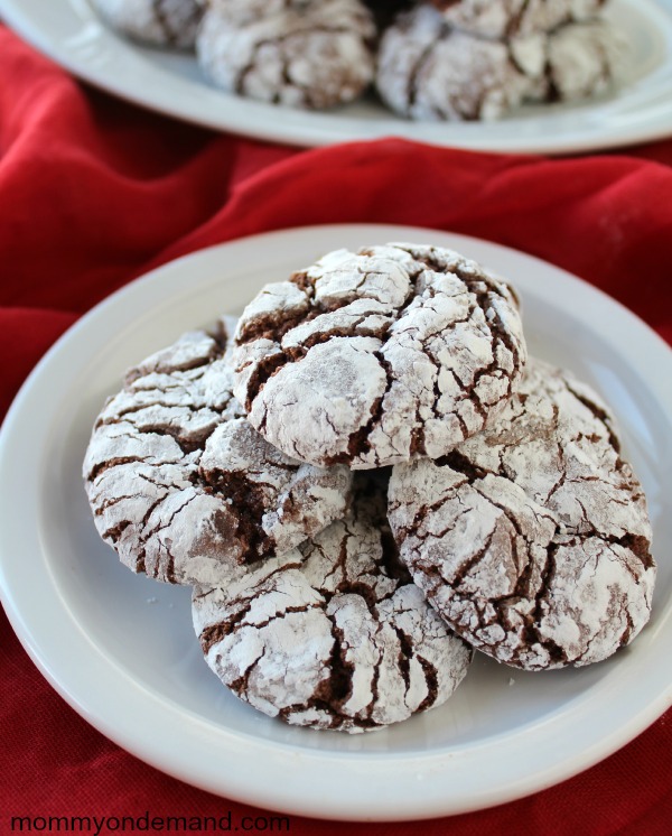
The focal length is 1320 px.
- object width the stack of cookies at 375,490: 12.5 centimeters
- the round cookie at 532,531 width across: 6.6 centimeters
